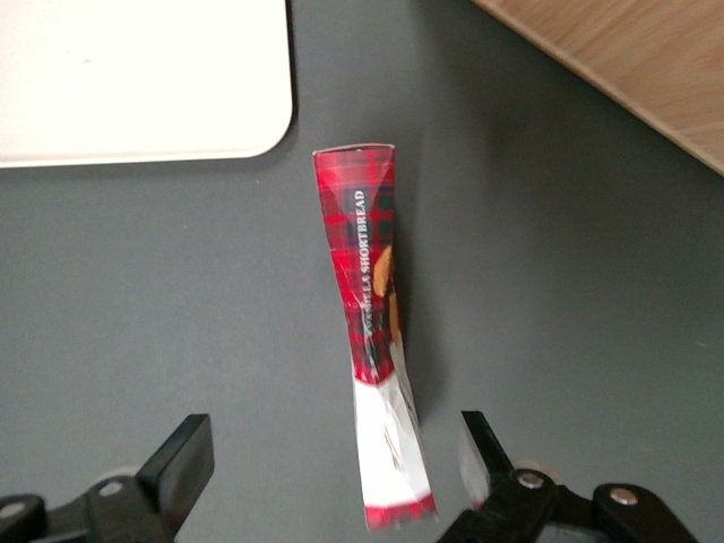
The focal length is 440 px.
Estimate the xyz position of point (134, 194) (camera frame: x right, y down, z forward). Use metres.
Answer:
(-0.163, -0.059, 0.307)

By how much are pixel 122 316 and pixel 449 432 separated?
26.3 cm

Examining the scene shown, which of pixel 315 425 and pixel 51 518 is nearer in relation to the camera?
pixel 51 518

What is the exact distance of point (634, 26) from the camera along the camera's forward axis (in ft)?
0.789

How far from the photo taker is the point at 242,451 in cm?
33.8

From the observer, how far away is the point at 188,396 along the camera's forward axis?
32.9 cm

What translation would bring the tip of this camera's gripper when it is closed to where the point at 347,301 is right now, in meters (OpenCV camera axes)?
(0.003, -0.040, 0.059)

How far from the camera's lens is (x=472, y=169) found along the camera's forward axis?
320 mm

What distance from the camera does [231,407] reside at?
1.092 feet

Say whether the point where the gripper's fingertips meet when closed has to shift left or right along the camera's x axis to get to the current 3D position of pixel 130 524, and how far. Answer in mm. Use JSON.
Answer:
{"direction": "left", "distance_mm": 34}

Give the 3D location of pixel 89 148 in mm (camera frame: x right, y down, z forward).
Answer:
(-189, -88, 298)

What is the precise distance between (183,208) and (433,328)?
0.203 m

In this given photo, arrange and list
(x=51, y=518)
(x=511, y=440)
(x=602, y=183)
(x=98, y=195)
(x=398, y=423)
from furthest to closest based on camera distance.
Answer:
(x=511, y=440)
(x=602, y=183)
(x=98, y=195)
(x=398, y=423)
(x=51, y=518)

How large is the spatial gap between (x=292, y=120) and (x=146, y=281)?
15.6cm

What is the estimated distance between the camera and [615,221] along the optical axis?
13.07 inches

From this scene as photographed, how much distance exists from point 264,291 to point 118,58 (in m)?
0.184

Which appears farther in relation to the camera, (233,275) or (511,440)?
(511,440)

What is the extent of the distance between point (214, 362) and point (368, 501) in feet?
0.508

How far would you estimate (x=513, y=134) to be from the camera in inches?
12.52

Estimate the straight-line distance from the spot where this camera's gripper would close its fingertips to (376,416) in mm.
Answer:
69

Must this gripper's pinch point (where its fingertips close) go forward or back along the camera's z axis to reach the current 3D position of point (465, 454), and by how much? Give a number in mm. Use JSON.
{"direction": "back", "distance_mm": 22}

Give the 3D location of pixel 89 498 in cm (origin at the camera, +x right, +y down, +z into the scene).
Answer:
(-6.4, 5.1, 10.1)

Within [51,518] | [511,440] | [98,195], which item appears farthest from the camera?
[511,440]

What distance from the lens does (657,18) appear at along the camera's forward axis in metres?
0.227

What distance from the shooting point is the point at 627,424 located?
357 millimetres

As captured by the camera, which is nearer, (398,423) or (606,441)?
(398,423)

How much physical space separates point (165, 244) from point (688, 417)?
435mm
